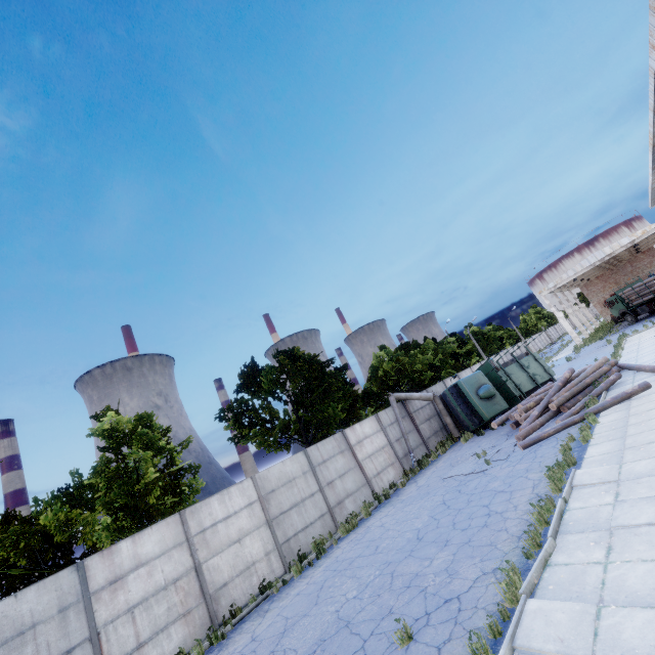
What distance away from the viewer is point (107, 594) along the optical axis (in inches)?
372

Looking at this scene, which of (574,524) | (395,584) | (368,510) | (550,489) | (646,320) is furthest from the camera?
(646,320)

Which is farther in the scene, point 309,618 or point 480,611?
point 309,618

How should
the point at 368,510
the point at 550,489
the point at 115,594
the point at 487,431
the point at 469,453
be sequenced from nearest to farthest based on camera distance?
the point at 550,489, the point at 115,594, the point at 368,510, the point at 469,453, the point at 487,431

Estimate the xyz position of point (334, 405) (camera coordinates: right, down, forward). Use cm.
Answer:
(43, 507, 2122)

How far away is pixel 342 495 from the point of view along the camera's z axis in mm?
15625

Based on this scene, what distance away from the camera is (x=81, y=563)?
9430 millimetres

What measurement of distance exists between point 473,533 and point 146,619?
9743mm

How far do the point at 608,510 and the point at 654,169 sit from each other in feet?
56.2

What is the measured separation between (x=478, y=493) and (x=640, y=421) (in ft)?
17.9

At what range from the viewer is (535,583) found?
18.6ft

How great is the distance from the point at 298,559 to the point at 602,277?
64578mm

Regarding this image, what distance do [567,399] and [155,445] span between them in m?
18.8

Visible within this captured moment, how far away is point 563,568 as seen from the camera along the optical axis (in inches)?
225

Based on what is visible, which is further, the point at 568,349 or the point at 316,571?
the point at 568,349

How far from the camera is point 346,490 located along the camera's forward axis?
15898mm

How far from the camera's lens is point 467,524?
29.9 feet

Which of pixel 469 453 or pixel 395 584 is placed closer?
pixel 395 584

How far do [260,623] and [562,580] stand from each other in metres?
8.23

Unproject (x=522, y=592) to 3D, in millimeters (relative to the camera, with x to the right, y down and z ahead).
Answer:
(3237, 4392, 5438)

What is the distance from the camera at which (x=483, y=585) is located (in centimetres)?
630

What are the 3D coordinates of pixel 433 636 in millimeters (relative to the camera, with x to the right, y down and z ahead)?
(1834, 5344, 5672)

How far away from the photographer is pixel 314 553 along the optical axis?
499 inches
